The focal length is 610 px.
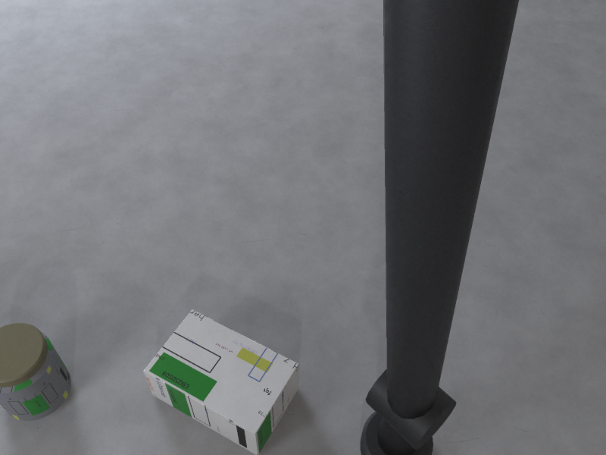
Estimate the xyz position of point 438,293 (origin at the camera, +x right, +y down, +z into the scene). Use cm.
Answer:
(8.4, 4.1, 37.8)

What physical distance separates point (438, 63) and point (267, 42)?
44.73 inches

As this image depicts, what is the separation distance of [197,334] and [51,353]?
6.76 inches

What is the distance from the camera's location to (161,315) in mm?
863

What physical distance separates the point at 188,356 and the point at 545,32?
1068 mm

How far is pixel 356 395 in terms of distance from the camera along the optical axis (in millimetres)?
789

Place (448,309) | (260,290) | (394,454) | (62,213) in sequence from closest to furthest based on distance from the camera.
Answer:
(448,309) → (394,454) → (260,290) → (62,213)

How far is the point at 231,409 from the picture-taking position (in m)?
0.70

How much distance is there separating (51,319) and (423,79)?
2.509 ft

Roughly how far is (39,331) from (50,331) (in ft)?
0.42

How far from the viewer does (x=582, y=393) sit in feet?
2.61

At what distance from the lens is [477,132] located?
0.26m

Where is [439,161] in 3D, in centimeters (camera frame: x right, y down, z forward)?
(6.0, -2.9, 26.9)

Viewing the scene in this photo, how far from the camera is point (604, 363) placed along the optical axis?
2.702 ft

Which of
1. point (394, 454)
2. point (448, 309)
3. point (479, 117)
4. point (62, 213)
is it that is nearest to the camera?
point (479, 117)

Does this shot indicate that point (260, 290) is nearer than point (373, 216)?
Yes

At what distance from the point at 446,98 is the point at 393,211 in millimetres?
95

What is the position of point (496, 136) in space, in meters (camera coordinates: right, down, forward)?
(0.354, -0.166, 1.116)

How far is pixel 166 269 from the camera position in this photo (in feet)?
3.00

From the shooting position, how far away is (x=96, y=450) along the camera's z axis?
29.11 inches

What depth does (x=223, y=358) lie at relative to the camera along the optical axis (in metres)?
0.74

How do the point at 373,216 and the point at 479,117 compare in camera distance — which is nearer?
the point at 479,117
